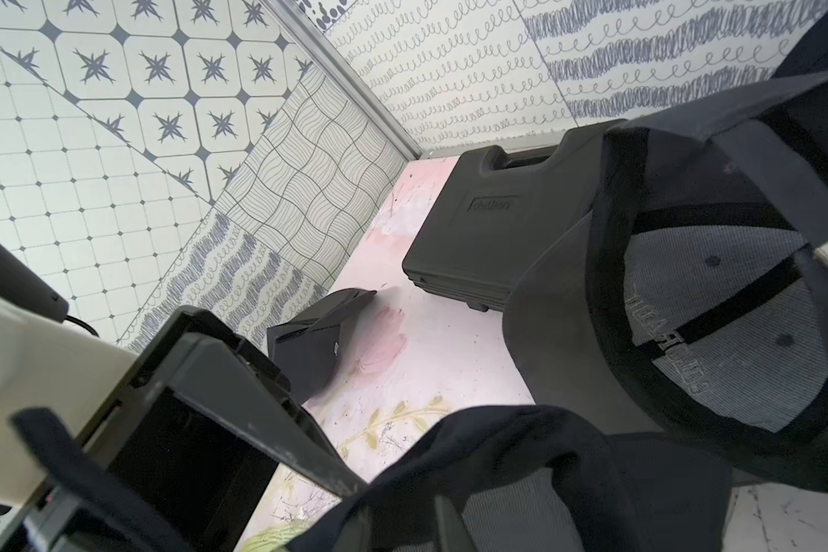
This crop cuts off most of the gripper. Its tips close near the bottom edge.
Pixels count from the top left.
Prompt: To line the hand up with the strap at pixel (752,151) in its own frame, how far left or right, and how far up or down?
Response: It's 6.3 in to the right and 2.7 in up.

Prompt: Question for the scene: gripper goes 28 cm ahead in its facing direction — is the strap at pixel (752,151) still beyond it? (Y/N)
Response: N.

